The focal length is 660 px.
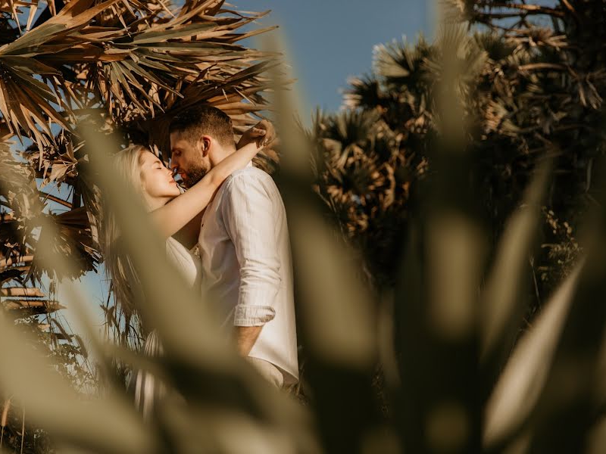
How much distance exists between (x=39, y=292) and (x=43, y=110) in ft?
4.24

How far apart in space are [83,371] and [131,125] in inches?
128

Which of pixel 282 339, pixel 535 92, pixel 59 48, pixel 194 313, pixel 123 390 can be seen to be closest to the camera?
pixel 194 313

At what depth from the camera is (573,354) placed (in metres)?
0.34

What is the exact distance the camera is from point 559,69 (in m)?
8.06

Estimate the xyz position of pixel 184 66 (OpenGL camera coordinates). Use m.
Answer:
(-0.77, 1.04, -4.32)

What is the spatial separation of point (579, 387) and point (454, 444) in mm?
83

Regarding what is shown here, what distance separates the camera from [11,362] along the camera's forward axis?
374 mm

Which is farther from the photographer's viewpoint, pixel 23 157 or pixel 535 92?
pixel 535 92

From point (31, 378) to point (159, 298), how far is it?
10 centimetres

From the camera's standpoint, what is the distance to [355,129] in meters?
10.7

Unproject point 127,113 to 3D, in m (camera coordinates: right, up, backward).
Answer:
(-1.16, 0.76, -4.41)

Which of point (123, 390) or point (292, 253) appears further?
point (123, 390)

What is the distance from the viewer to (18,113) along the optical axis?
381 centimetres

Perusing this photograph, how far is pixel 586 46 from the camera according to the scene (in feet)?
25.3

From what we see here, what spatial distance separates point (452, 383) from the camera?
0.36m

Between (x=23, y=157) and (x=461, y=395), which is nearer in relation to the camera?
(x=461, y=395)

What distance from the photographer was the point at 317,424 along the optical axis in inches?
15.1

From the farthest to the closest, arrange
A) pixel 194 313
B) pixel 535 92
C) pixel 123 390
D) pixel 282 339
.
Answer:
pixel 535 92
pixel 282 339
pixel 123 390
pixel 194 313

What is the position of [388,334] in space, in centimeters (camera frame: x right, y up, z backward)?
(8, -10, -60)

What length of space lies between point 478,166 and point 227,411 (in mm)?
200

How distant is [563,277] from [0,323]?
42cm

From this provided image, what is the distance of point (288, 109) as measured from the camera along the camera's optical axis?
386mm
